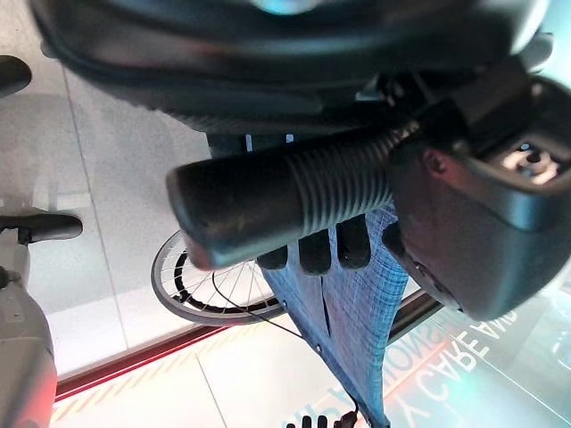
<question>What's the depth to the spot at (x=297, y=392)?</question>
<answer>95.1 cm.</answer>
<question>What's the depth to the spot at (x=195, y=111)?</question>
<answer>6.1 cm.</answer>
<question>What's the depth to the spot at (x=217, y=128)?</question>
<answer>7.3 cm.</answer>
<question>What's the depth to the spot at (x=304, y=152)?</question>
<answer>7.7 cm.</answer>
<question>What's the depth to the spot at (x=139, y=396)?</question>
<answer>91.8 cm.</answer>
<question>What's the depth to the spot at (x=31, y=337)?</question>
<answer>31.5 cm.</answer>
